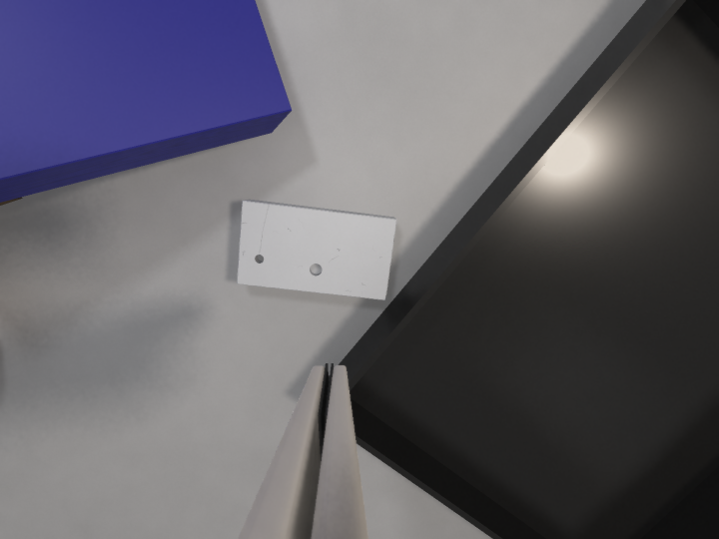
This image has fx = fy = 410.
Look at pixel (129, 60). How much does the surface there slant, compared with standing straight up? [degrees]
66 deg

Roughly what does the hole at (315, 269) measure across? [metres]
0.007 m

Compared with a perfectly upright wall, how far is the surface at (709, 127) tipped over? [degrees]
90 deg

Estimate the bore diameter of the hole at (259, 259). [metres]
0.005 m

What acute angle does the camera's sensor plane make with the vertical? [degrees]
78 deg

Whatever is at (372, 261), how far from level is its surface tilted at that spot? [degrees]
0 deg

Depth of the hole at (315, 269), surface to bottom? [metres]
0.005 m

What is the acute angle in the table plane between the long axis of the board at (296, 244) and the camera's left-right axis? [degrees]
7 deg

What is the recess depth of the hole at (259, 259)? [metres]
0.007 m

